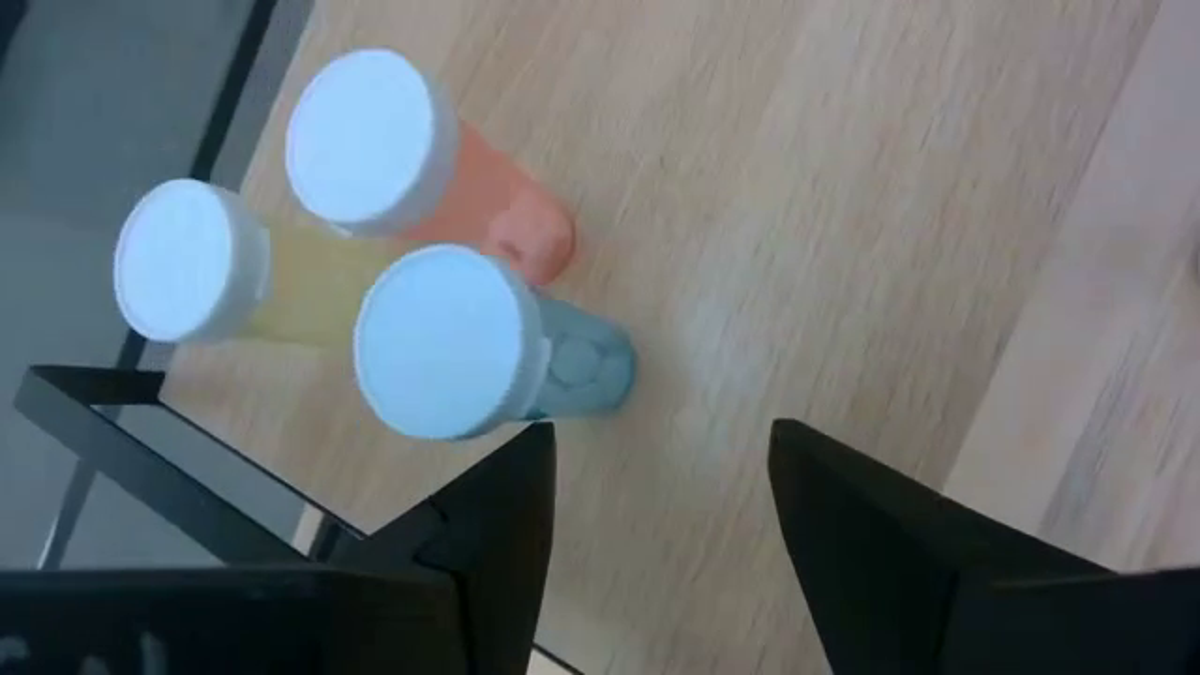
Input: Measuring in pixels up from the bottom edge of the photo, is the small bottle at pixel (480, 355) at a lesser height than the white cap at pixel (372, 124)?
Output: Yes.
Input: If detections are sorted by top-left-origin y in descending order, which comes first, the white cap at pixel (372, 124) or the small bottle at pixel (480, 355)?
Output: The small bottle.
